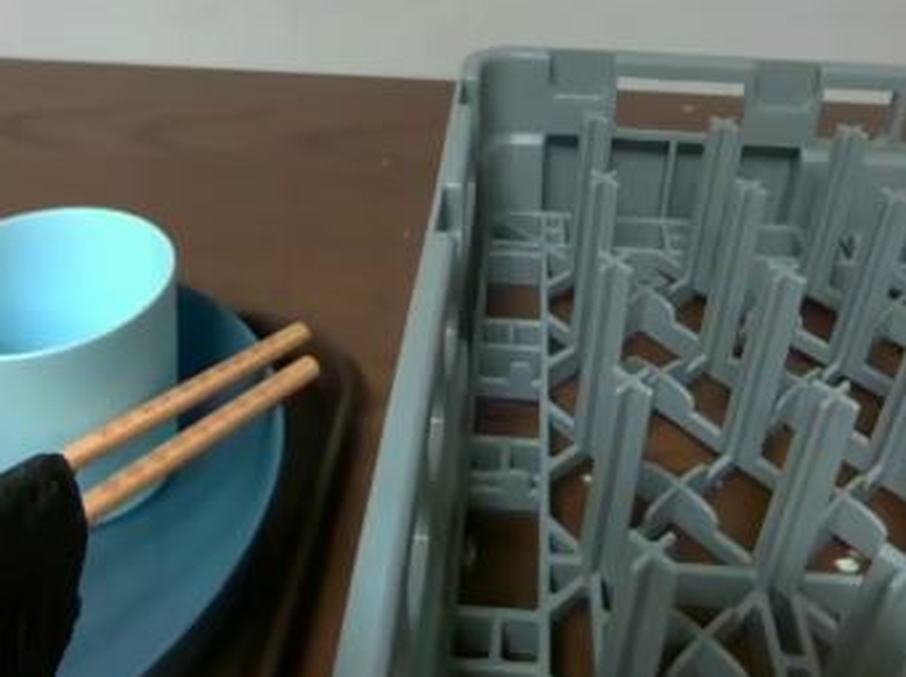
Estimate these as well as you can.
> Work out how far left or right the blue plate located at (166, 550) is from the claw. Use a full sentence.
Relative to the jaws, the side-to-side position of the blue plate is 101 millimeters left.
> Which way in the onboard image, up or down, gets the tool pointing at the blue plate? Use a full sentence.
From the wrist cam's viewpoint, getting the tool on the blue plate means going down.
